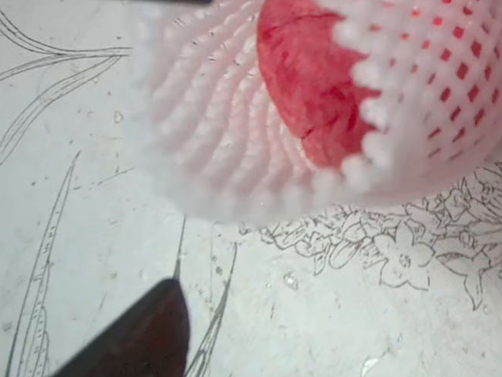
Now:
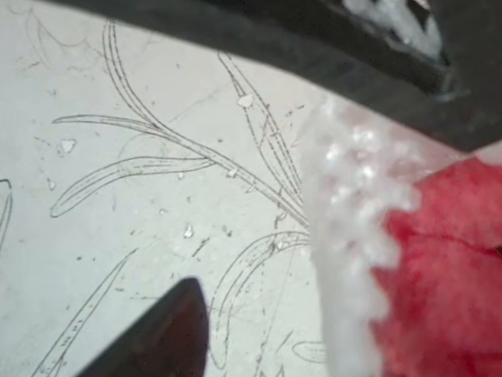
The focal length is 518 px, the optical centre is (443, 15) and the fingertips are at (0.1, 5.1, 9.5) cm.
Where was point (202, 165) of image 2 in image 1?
[111, 63]
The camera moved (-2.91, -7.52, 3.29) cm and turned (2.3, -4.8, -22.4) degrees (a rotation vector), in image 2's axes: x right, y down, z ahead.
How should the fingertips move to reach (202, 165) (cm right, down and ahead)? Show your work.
In image 1: (111, 63)
Lens distortion: small
Corrected for the turn = (111, 63) rotated by (-2.3, 4.8, 22.4) degrees = (171, -35)
Parallax in y = -35 − 165 = -200 px
Pixels from centre = -35 − 15 = -50 px
Depth = (focal length × move down − pixels from centre × move ahead) / parallax = (518 × (-7.52) − (-50) × 3.29) / (-200) = (-3895.36 − (-164.5)) / (-200) = -3730.86 / (-200) = 18.7 cm
Right of the camera ≈ -8.7 cm
Down from the camera ≈ 5.0 cm
Offset = (right, down, depth) − fingertips = (-8.7, 5.0, 18.7) − (0.1, 5.1, 9.5) = (-8.8, -0.1, 9.2) cm
Would closing now pinch that exact spot? no
